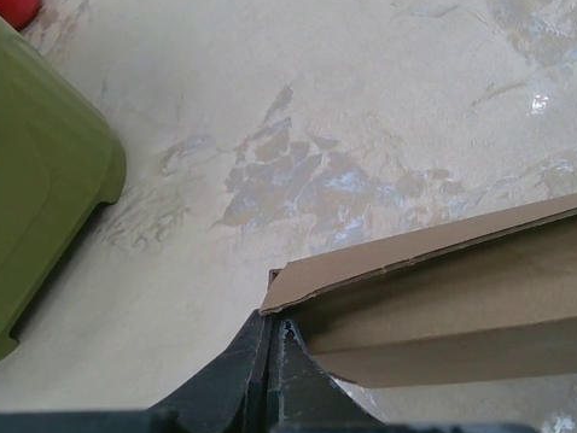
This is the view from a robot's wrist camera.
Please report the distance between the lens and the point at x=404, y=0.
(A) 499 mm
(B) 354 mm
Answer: (B) 354 mm
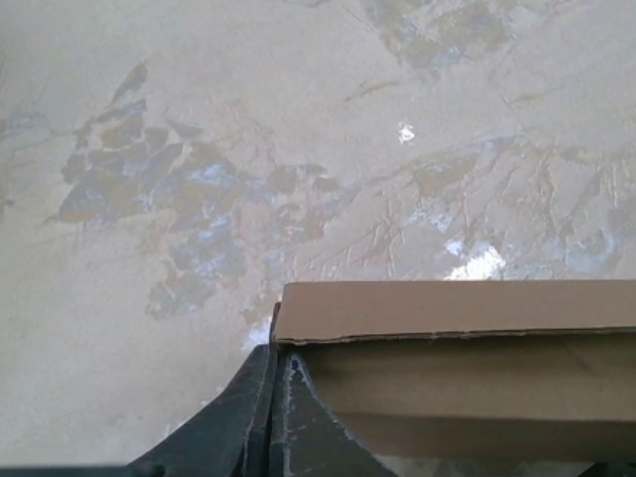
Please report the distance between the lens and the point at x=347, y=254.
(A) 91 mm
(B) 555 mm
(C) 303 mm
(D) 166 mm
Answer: (C) 303 mm
